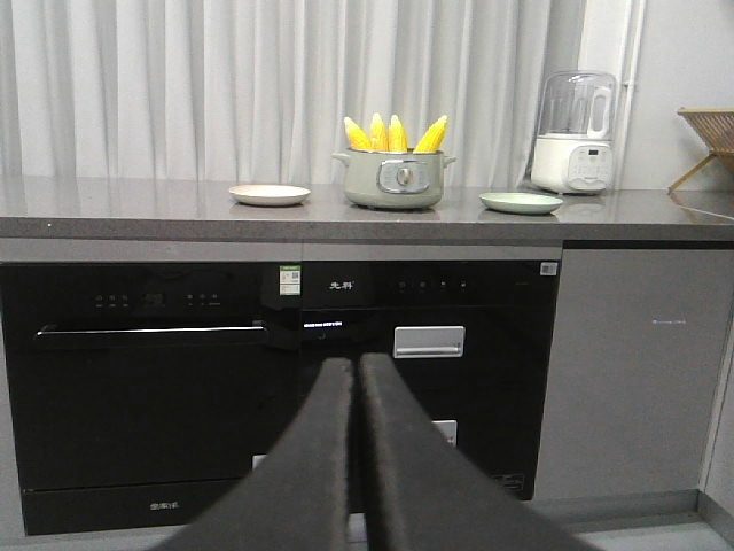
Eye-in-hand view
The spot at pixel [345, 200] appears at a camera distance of 1.5 m.
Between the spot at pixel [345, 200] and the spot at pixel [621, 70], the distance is 1.1 m.
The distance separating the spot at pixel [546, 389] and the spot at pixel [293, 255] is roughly 0.7 m.
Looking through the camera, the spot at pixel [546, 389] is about 1.4 m away.
